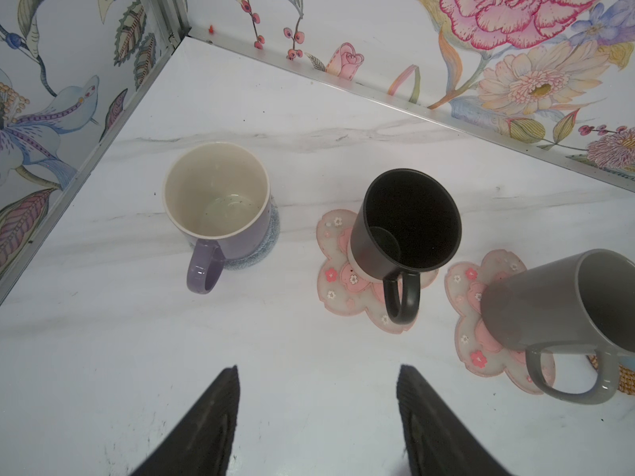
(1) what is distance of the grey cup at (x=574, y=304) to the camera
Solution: 0.210m
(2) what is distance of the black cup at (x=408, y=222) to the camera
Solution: 0.285m
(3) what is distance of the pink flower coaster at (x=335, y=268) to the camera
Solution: 0.308m
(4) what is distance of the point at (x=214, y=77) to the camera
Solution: 0.377m
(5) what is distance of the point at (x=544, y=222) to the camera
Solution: 0.368m
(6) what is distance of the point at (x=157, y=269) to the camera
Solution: 0.283m
